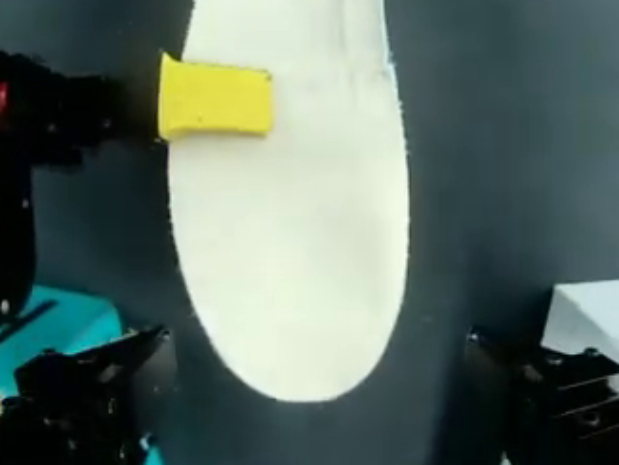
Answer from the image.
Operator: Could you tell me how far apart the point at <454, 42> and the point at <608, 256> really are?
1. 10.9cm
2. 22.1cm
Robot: 2
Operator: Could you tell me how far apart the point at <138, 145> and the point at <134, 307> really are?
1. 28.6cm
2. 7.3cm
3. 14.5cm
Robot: 3
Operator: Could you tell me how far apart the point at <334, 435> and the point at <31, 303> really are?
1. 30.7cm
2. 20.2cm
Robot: 1
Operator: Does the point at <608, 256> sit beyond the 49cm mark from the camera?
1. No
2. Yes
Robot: 1
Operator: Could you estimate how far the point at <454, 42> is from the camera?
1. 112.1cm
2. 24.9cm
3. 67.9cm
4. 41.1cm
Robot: 2
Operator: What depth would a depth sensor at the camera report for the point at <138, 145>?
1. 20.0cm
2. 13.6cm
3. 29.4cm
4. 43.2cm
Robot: 3
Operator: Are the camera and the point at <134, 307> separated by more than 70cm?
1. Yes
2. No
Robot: 2
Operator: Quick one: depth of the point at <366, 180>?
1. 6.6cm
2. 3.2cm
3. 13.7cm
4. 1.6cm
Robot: 3
